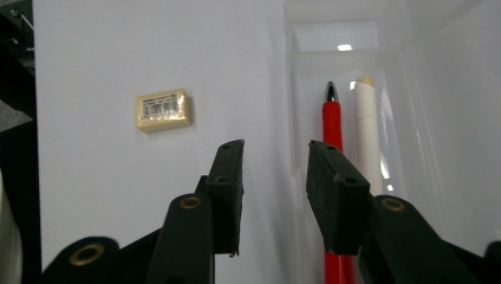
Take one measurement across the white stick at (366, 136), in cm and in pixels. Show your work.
Actual size: about 1.2 cm
Edges: (358, 137), (378, 135)
Size in the image = sqrt((378 - 358)^2 + (137 - 135)^2) = 20 px
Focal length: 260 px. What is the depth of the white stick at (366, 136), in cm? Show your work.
Depth = focal length * actual size / size in the image = 260 * 1.2 / 20 = 15.6 cm
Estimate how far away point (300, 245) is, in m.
0.147
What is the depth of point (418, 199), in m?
0.150
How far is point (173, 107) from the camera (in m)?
0.165
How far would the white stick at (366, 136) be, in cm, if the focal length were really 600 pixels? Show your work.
Depth = focal length * actual size / size in the image = 600 * 1.2 / 20 = 36.0 cm
